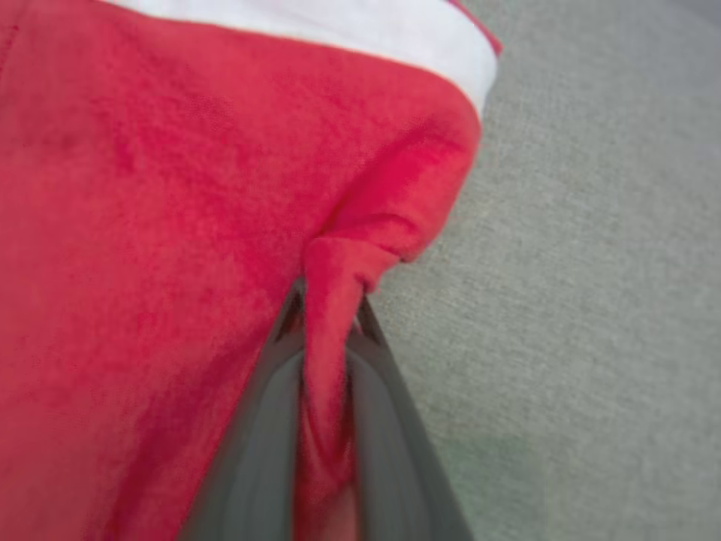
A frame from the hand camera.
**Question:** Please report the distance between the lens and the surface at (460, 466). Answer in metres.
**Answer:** 0.116

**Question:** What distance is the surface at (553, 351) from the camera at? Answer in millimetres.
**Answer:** 127

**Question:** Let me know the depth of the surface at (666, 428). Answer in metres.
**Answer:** 0.130

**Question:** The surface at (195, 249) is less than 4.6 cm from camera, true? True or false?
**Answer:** False

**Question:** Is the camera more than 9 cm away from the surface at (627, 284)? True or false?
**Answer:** True

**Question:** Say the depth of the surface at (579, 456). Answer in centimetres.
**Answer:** 12.3

